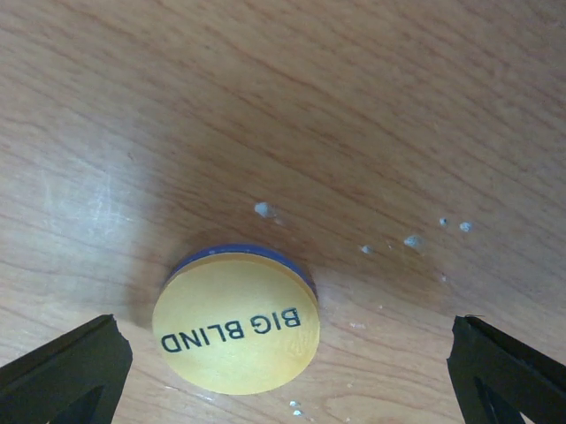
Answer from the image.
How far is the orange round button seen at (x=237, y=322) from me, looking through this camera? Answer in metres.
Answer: Roughly 0.095 m.
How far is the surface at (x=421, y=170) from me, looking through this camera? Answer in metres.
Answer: Roughly 0.089 m.
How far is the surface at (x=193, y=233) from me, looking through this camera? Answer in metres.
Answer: Roughly 0.094 m.
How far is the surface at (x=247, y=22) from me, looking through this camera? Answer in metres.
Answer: Roughly 0.076 m.
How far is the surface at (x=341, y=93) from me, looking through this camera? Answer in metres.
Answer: Roughly 0.082 m.
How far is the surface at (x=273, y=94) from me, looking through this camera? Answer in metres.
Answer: Roughly 0.082 m.
